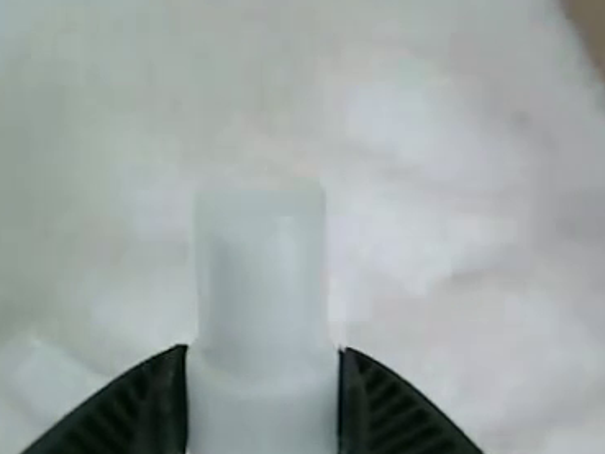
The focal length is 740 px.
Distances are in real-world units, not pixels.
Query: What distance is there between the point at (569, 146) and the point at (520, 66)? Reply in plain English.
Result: ~0.020 m
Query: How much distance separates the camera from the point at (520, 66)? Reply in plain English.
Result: Looks like 0.153 m.
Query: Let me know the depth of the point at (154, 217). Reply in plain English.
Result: I'd estimate 0.157 m.
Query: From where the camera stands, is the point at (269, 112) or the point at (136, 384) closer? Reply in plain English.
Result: It looks like the point at (136, 384) is nearer.
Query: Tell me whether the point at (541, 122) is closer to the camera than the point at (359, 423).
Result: no
